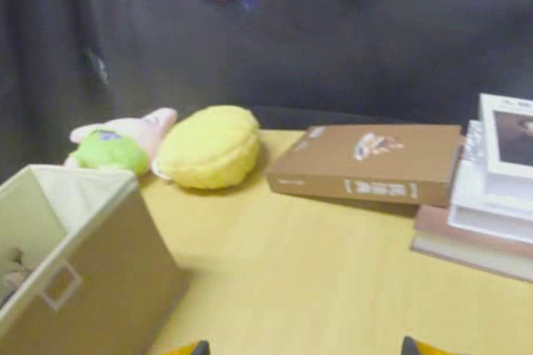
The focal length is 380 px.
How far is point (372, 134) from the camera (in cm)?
59.3
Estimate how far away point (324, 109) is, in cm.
87.7
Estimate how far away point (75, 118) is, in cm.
90.8
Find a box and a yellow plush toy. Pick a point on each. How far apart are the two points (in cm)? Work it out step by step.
Box: at (386, 163), depth ≈ 50.3 cm
Yellow plush toy: at (210, 149), depth ≈ 54.5 cm
Offset across the image ≈ 25.1 cm
Depth offset = 54.5 - 50.3 = 4.2 cm
Straight-line distance = √(offset across the image² + depth offset²) = √(25.1² + 4.2²) = 25.4 cm
